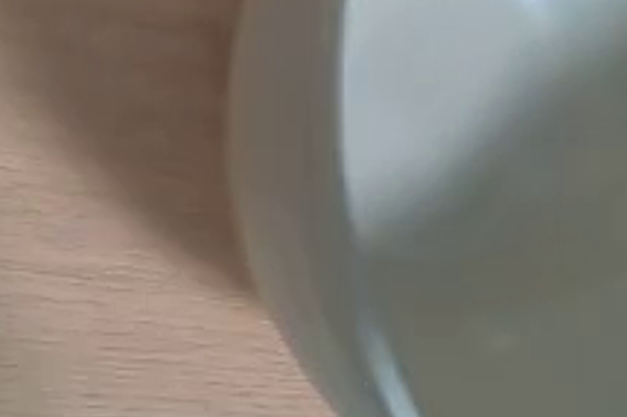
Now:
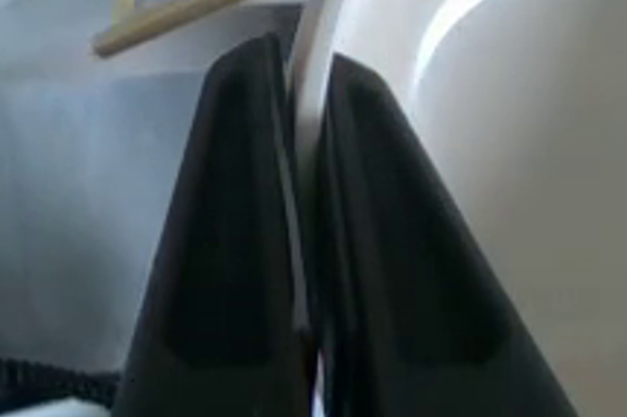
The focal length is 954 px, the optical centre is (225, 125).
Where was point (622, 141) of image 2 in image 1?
out of view
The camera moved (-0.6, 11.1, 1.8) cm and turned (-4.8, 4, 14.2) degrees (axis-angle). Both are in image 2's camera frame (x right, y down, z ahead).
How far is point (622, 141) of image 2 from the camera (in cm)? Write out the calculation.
Same point in image 1: out of view, so can't triangulate
Depth ≈ 18.5 cm
